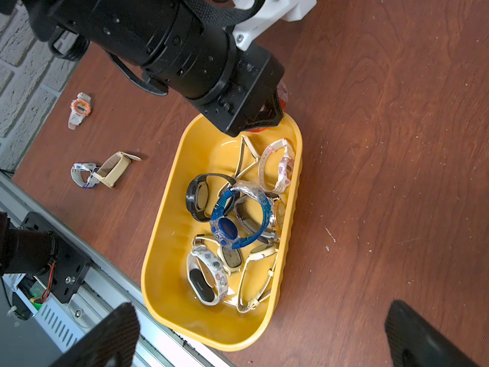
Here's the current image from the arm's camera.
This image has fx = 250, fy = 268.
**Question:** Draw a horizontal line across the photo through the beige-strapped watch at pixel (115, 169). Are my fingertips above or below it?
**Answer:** Below

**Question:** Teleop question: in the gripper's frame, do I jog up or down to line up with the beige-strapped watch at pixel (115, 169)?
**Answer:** Down

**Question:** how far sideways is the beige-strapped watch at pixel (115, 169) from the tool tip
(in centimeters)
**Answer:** 24.7 cm to the left

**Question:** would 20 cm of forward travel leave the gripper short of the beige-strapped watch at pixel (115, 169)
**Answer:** Yes

